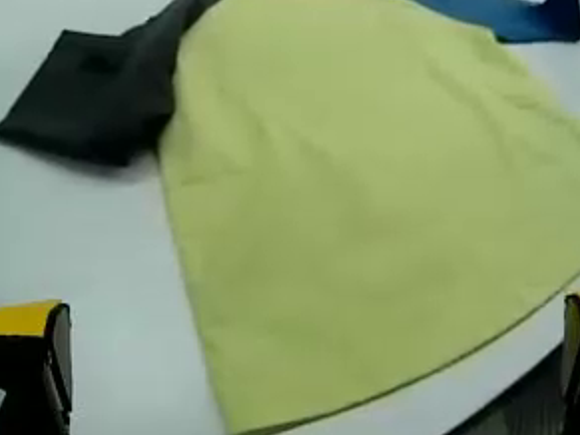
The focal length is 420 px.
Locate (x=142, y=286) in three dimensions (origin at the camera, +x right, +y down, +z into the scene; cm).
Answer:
(-7.6, 3.8, 21.0)

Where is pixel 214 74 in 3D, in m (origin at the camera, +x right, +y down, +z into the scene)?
(-0.059, -0.107, 0.306)

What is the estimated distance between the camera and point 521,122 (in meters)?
0.31

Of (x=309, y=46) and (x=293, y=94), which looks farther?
(x=309, y=46)

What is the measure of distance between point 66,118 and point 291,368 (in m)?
0.22

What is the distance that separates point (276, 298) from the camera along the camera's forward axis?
213mm

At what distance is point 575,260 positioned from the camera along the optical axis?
0.24 m

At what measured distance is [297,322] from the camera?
0.678 ft

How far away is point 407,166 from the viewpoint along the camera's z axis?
10.75 inches

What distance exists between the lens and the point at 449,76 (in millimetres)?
340

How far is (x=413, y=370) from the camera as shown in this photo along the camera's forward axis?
0.641ft

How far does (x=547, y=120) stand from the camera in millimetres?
320

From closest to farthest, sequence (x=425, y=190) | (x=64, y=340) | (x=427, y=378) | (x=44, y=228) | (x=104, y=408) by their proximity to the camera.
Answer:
(x=64, y=340) < (x=104, y=408) < (x=427, y=378) < (x=44, y=228) < (x=425, y=190)

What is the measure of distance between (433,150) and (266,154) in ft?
0.39

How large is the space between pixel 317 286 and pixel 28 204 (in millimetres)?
178

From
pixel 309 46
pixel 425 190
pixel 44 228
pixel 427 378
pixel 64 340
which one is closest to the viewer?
pixel 64 340

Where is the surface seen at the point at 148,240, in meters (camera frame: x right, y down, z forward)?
(-0.078, 0.015, 0.226)

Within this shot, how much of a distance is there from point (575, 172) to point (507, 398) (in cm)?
19.8

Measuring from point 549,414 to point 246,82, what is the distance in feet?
0.98

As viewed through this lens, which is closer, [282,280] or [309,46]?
[282,280]

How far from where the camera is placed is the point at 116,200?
23.8 cm

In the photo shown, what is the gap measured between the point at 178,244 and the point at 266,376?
0.09 metres
